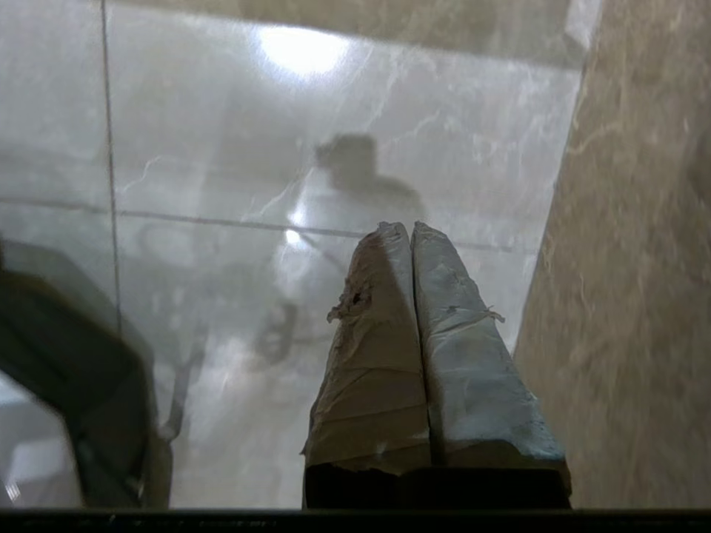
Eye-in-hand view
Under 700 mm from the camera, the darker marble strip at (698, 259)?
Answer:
Yep
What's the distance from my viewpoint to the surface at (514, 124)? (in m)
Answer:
I'd say 0.603 m.
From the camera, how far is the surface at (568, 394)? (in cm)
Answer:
The depth is 56.8 cm.
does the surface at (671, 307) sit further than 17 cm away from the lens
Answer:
Yep
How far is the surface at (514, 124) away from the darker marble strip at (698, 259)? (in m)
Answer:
Approximately 0.289 m.
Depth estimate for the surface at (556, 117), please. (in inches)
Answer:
I'd estimate 23.7 in.
